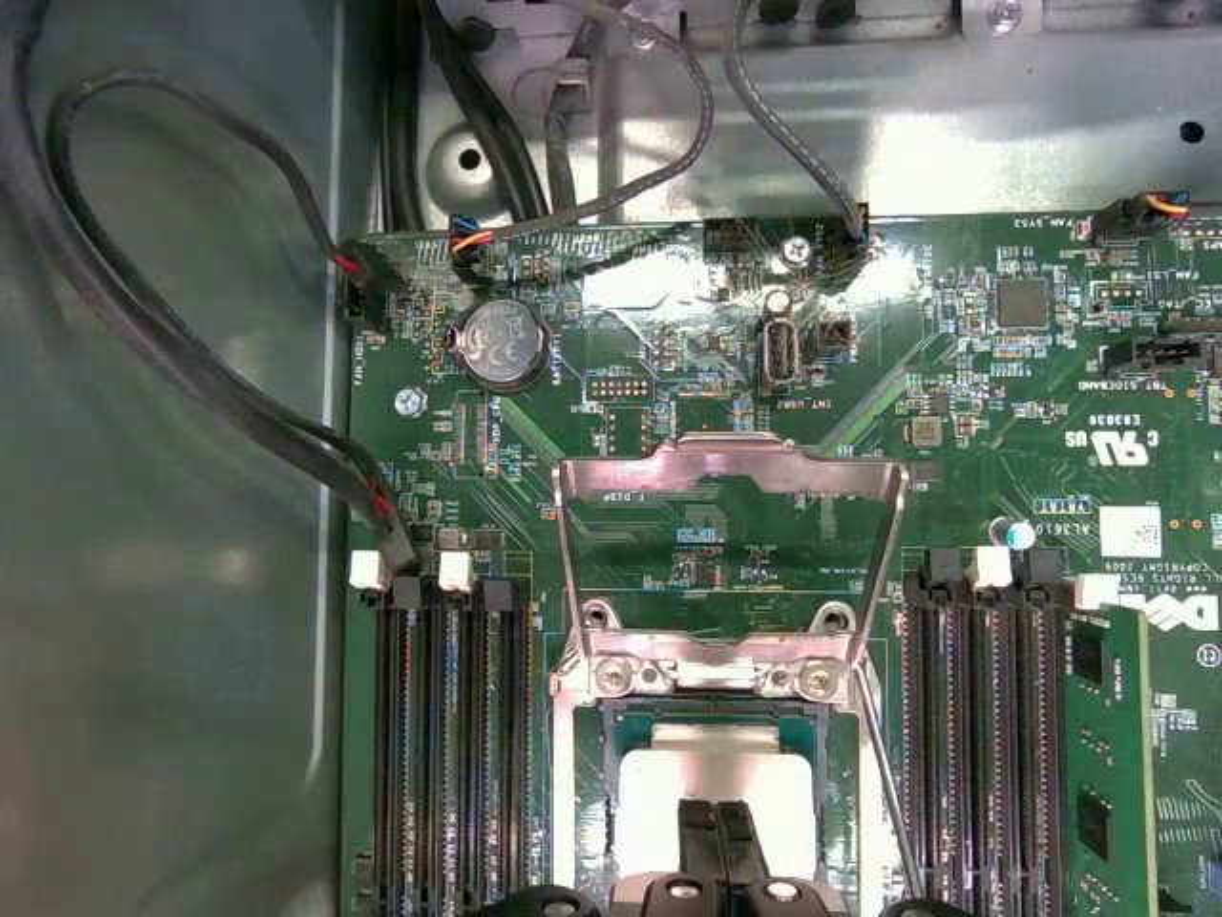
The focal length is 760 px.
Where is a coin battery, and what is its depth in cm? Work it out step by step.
Pixel: (501, 344)
Opposite edges: (476, 303), (529, 383)
Apparent size = sqrt((529 - 476)**2 + (383 - 303)**2) = 96 px
Real size ~ 2.3 cm
Depth = focal length * real size / apparent size = 760 * 2.3 / 96 = 18.2 cm
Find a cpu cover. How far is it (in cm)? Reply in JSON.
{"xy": [726, 457], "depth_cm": 13.0}
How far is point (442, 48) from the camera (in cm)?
20.8
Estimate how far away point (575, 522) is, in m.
0.18
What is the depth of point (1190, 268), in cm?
17.3
